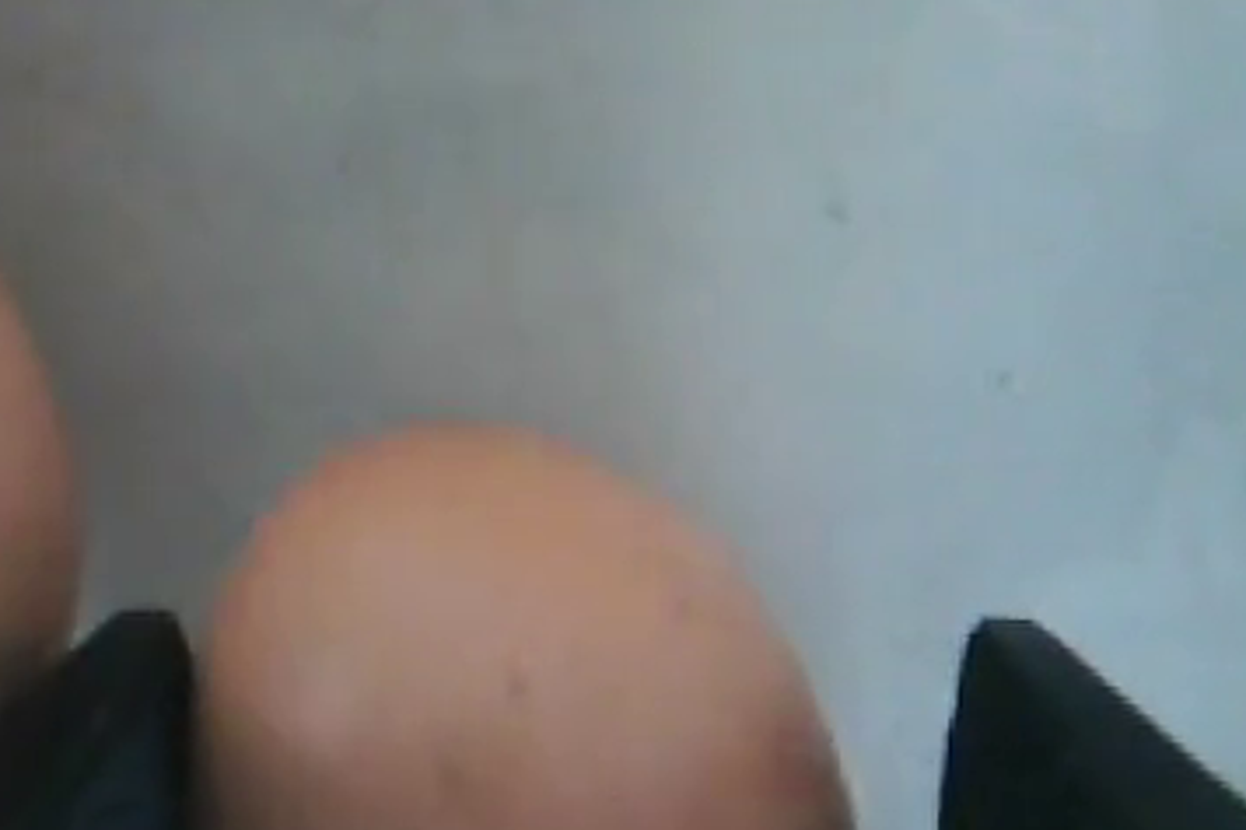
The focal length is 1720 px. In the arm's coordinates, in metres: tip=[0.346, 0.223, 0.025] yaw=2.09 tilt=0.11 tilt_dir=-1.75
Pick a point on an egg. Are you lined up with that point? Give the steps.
Egg: at (512, 810)
Where the gripper would land: (585, 735)
Gap right in the picture: about -0.003 m
Gap up in the picture: about 0.007 m, after correcting for the viewing angle (in raw pixels, the point is below the landing spot)
Picture right, in the arm's axes = (cos(yaw), sin(yaw)) = (cos(2.09), sin(2.09)) = (-0.496, 0.868)
Picture up, in the arm's axes = (-sin(yaw), cos(yaw)) = (-0.868, -0.496)
Move = gap right * picture right + gap up * picture up = -0.003 * (-0.496, 0.868) + 0.007 * (-0.868, -0.496) = (-0.005, -0.006) m
Goal = tip + move = (0.346, 0.223) + (-0.005, -0.006) = (0.341, 0.217) m
Distance to move = sqrt((-0.005)^2 + (-0.006)^2) = 0.008 m
Lined up (within 0.02 m)? 0.008 < 0.02, so yes
